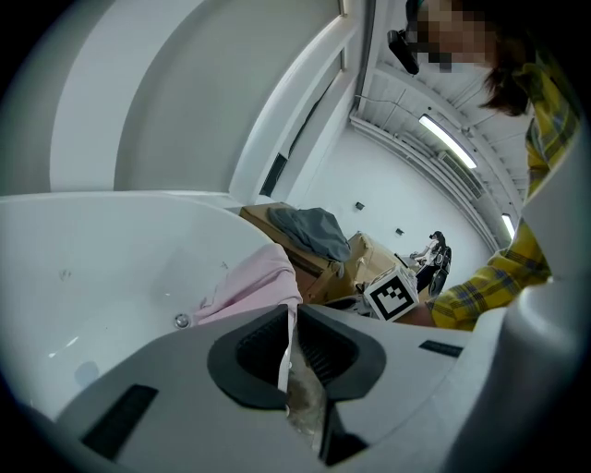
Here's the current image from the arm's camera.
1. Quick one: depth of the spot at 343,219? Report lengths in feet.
9.7 ft
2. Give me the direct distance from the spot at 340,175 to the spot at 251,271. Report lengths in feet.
9.9 ft
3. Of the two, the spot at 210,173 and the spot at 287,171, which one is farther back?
the spot at 287,171
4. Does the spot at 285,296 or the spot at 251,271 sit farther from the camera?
the spot at 251,271
